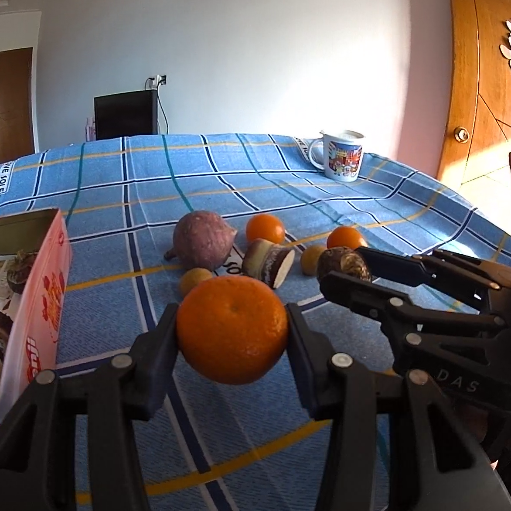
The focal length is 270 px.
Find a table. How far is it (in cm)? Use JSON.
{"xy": [195, 171], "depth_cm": 44.2}
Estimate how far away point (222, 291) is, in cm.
10.1
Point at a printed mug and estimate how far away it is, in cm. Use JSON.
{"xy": [342, 155], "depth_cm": 47.2}
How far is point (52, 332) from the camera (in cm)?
13.2
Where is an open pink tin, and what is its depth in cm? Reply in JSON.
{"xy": [34, 293], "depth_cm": 11.9}
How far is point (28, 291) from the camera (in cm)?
11.1
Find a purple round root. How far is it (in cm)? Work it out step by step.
Pixel: (202, 238)
Edge pixels: (173, 232), (230, 252)
Size in the image = √((230 − 173)² + (252 − 232)²) = 60 px
Actual size ≈ 4.6 cm
Distance from the camera = focal length × actual size ÷ size in the image = 270 × 4.6 ÷ 60 = 20.7 cm
